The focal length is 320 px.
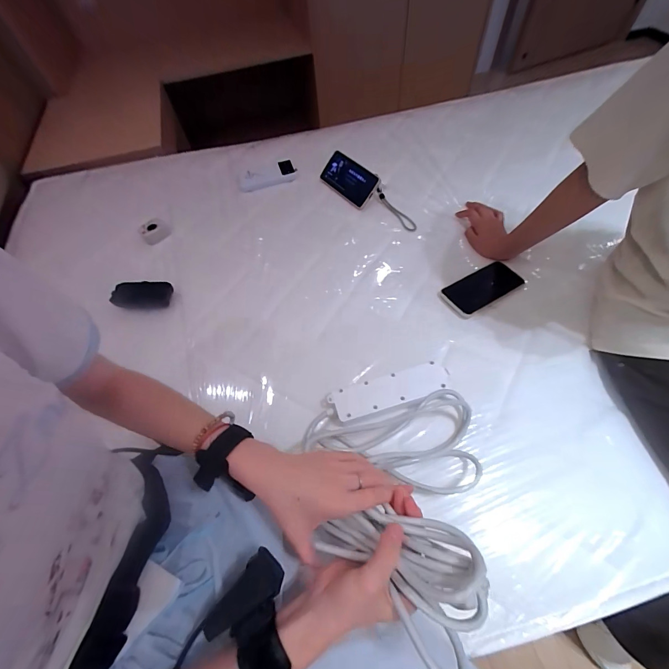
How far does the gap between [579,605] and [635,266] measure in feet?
1.547

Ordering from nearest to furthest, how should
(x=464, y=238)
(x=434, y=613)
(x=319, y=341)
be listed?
(x=434, y=613)
(x=319, y=341)
(x=464, y=238)

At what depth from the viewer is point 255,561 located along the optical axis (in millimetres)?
311

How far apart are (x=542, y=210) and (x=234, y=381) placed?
61.2cm

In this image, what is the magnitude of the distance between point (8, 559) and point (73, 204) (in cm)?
104.5

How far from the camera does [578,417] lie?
1.558 feet

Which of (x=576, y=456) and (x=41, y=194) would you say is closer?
(x=576, y=456)

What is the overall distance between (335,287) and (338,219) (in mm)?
201

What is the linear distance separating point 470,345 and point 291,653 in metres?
0.462

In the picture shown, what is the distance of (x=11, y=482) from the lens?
0.184m

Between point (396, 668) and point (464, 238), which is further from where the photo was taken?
point (464, 238)

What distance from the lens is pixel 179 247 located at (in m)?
0.775

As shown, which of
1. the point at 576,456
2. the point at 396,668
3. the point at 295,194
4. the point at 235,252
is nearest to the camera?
the point at 396,668

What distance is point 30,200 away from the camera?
901mm

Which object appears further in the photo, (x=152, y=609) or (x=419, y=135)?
(x=419, y=135)

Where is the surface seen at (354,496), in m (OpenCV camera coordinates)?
(0.020, 0.164, 0.326)

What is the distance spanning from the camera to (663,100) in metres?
0.333

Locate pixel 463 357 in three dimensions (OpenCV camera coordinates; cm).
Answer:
(21.6, 3.8, 54.0)

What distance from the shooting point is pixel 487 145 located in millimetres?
875

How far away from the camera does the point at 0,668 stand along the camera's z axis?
168 mm

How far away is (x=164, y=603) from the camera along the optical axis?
0.296m

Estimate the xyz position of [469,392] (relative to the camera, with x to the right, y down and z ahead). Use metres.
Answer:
(0.211, 0.091, 0.503)

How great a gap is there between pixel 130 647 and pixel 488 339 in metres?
0.579
